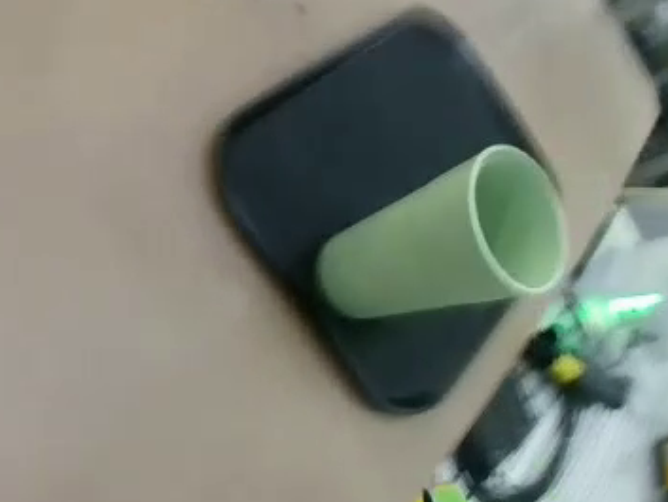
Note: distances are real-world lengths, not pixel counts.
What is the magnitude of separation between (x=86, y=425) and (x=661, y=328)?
785mm

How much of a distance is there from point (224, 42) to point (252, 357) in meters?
0.232

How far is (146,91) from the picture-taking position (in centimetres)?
44.4

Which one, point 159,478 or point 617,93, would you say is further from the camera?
point 617,93

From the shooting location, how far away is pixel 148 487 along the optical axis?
38.3 centimetres

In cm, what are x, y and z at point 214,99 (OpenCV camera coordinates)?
(-8.3, -10.8, 47.6)

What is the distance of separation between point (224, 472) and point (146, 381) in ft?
0.254

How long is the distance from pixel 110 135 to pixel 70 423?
0.600ft

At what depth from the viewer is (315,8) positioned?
562 millimetres

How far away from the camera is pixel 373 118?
1.849 ft

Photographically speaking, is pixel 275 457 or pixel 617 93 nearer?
pixel 275 457

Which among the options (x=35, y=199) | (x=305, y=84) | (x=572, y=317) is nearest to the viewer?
(x=35, y=199)

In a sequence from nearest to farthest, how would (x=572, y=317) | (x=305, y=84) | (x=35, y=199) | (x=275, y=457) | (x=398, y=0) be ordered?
(x=35, y=199), (x=275, y=457), (x=305, y=84), (x=398, y=0), (x=572, y=317)

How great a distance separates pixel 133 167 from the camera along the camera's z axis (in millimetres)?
426

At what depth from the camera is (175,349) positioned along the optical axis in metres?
0.415

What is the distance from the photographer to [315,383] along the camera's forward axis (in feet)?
1.550

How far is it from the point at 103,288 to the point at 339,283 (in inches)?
6.38

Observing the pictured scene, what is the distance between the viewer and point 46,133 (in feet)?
1.288

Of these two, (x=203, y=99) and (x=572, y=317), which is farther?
(x=572, y=317)

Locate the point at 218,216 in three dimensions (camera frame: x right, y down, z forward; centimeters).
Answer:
(-7.7, -2.3, 45.6)

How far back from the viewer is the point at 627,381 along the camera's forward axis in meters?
0.861

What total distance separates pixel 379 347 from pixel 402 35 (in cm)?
29.1

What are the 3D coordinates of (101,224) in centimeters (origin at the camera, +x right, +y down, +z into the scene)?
(-14.2, -1.7, 40.3)
